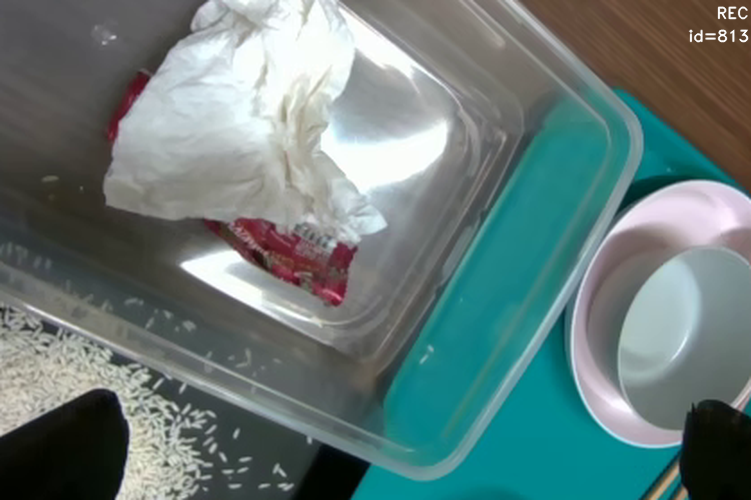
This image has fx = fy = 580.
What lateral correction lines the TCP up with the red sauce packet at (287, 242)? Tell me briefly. It's 6cm left.
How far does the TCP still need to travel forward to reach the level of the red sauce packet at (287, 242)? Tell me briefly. The red sauce packet at (287, 242) is 17cm ahead.
